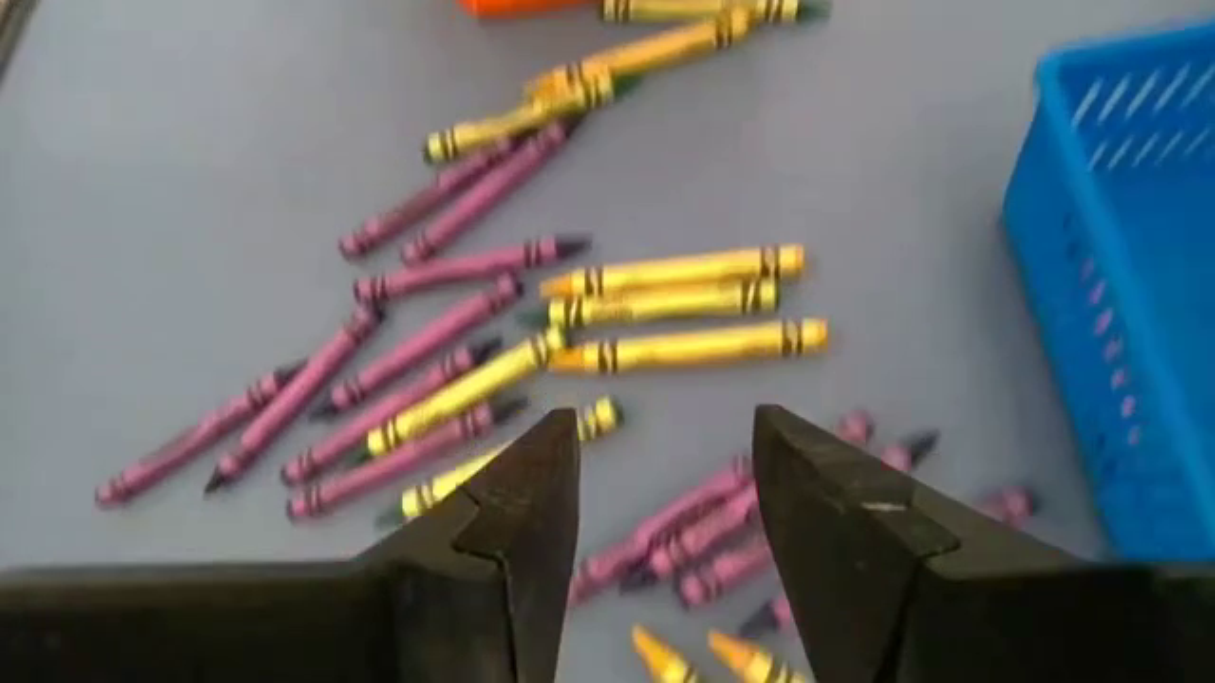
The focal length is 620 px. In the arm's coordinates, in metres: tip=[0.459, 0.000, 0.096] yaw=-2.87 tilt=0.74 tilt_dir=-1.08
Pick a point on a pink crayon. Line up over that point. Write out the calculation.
Pink crayon: at (323, 367)
Spot straight below the gripper: (692, 499)
Error right in the image ≈ -0.134 m
Error up in the image ≈ 0.050 m
Image right, in the arm's axes = (cos(yaw), sin(yaw)) = (cos(-2.87), sin(-2.87)) = (-0.963, -0.268)
Image up, in the arm's axes = (-sin(yaw), cos(yaw)) = (0.268, -0.963)
Move = error right × image right + error up × image up = -0.134 × (-0.963, -0.268) + 0.050 × (0.268, -0.963) = (0.142, -0.012) m
New position = tip + move = (0.459, 0.000) + (0.142, -0.012) = (0.601, -0.012) m
Length of the move = √(0.142² + (-0.012)²) = 0.143 m
Lined up before moving (within 0.02 m)? 0.143 ≥ 0.02, so no
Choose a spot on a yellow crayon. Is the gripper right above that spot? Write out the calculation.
Yellow crayon: at (762, 262)
Spot straight below the gripper: (692, 499)
Error right in the image ≈ 0.027 m
Error up in the image ≈ 0.077 m
Image right, in the arm's axes = (cos(yaw), sin(yaw)) = (cos(-2.87), sin(-2.87)) = (-0.963, -0.268)
Image up, in the arm's axes = (-sin(yaw), cos(yaw)) = (0.268, -0.963)
Move = error right × image right + error up × image up = 0.027 × (-0.963, -0.268) + 0.077 × (0.268, -0.963) = (-0.005, -0.081) m
New position = tip + move = (0.459, 0.000) + (-0.005, -0.081) = (0.454, -0.081) m
Length of the move = √((-0.005)² + (-0.081)²) = 0.081 m
Lined up (within 0.02 m)? 0.081 ≥ 0.02, so no
